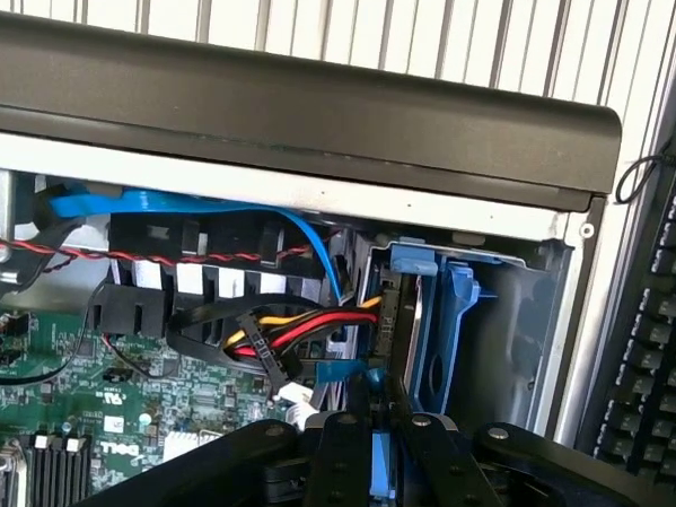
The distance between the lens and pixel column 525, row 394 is 17.6 cm.
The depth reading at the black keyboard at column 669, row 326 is 29.9 cm.
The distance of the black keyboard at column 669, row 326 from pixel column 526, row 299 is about 18.7 cm.
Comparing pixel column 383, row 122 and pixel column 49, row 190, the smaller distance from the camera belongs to pixel column 383, row 122.
